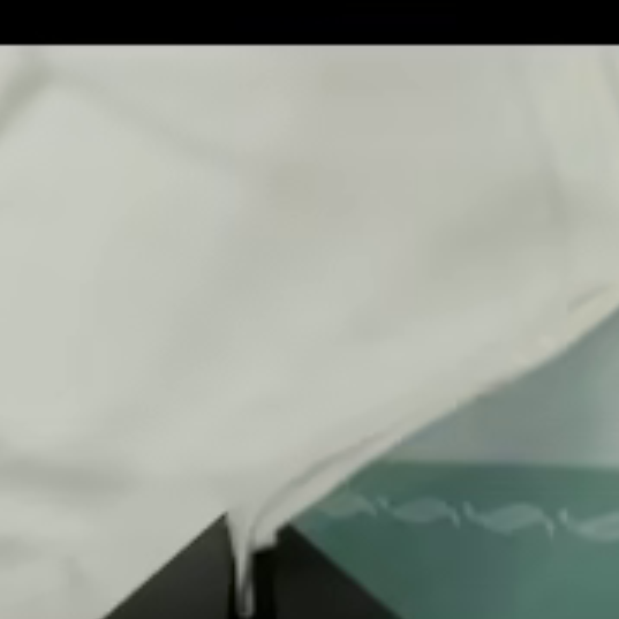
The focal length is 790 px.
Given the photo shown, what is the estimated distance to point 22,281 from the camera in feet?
1.05

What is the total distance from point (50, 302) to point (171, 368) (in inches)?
2.30

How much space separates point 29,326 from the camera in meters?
0.32

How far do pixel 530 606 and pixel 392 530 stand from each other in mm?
59

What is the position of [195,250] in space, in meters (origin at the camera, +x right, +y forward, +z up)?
(-0.044, 0.305, 0.023)

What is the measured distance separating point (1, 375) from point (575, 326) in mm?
223

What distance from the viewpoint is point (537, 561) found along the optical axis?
30.0 centimetres

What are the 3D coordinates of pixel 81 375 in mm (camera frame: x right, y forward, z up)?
(-92, 314, -26)

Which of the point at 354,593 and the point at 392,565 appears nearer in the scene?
the point at 354,593

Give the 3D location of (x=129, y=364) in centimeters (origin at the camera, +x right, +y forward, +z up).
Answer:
(-7.2, 31.1, -2.2)

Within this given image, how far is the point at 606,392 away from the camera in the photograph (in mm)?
277

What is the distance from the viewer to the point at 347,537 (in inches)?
13.30

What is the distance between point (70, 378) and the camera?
1.033 feet

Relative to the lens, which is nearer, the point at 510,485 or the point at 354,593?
the point at 354,593

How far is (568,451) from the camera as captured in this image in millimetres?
287

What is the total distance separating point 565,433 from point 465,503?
0.160 feet

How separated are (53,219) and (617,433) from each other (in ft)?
0.74

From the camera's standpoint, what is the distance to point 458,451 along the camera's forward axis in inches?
12.02

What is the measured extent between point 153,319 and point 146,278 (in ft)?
0.05

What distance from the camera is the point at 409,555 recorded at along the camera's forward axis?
326mm

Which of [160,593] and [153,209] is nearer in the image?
[160,593]
